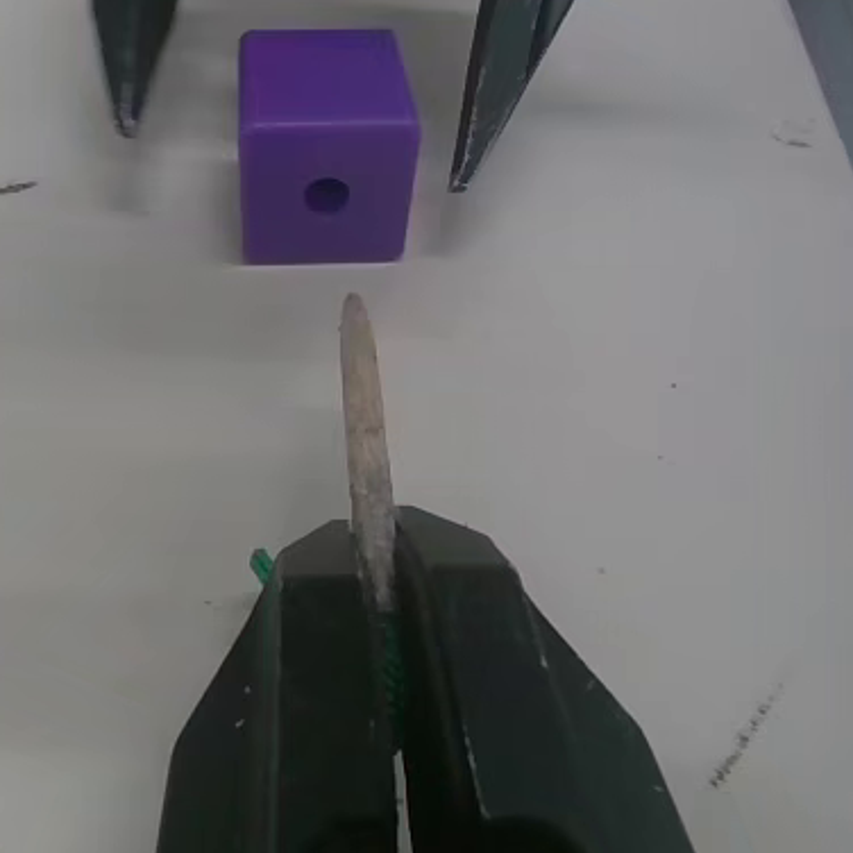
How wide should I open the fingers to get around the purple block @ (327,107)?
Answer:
It measures about 2.8cm.
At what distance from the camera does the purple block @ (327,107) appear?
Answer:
Maybe 14.0cm.
